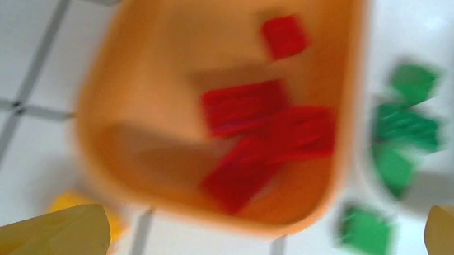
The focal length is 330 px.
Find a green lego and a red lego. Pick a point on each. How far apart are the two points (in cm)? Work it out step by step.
Green lego: at (365, 232), depth ≈ 25.4 cm
Red lego: at (284, 35), depth ≈ 27.8 cm
Difference across the image ≈ 17.1 cm
Depth difference = 27.8 − 25.4 = 2.4 cm
Straight-line distance = √(difference across the image² + depth difference²) = √(17.1² + 2.4²) = 17.3 cm
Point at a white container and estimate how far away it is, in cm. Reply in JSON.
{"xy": [438, 16], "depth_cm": 35.4}
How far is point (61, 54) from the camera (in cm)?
23.9
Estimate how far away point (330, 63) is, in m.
0.276
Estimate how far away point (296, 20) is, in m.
0.283
